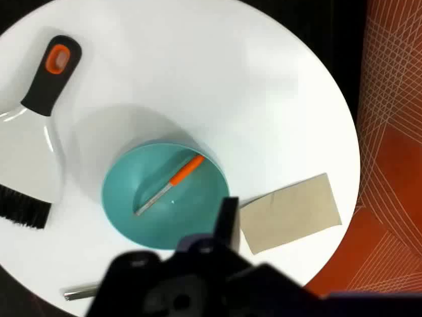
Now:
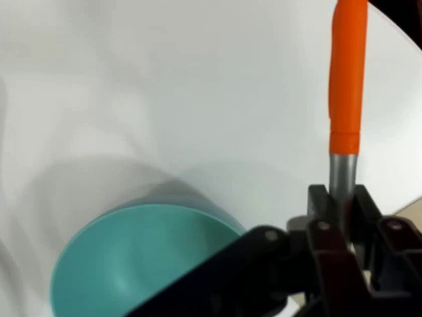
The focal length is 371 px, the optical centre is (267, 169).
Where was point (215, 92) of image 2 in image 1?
[220, 86]
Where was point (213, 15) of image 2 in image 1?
[230, 44]
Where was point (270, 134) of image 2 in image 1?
[245, 118]
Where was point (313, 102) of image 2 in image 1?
[274, 106]
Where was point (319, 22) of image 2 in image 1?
[288, 63]
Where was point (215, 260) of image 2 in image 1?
on the gripper
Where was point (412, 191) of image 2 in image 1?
[318, 170]
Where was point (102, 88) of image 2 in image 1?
[154, 67]
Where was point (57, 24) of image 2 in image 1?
[138, 25]
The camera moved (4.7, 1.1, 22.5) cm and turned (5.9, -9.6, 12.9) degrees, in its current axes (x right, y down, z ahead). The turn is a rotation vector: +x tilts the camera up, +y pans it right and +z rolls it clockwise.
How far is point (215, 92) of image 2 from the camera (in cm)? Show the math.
Match in image 1: (220, 86)
Lens distortion: small
Corrected for the turn = (220, 86) rotated by (-5.9, 9.6, -12.9) degrees = (270, 131)
Shift in x = 270 - 215 = 55 px
Pixels from centre = 270 - 267 = 3 px
Depth = (focal length · move right - pixels from centre · move ahead) / shift = (371 · 4.7 - 3 · 22.5) / 55 = (1743.7 - 67.5) / 55 = 1676.2 / 55 = 30.5 cm
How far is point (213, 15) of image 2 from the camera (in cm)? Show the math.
Match in image 1: (230, 44)
Lens distortion: small
Corrected for the turn = (230, 44) rotated by (-5.9, 9.6, -12.9) degrees = (270, 90)
Shift in y = 90 - 15 = 75 px
Pixels from centre = 90 - 169 = -79 px
Depth = (focal length · move down - pixels from centre · move ahead) / shift = (371 · 1.1 - (-79) · 22.5) / 75 = (408.1 - (-1777.5)) / 75 = 2185.6 / 75 = 29.1 cm
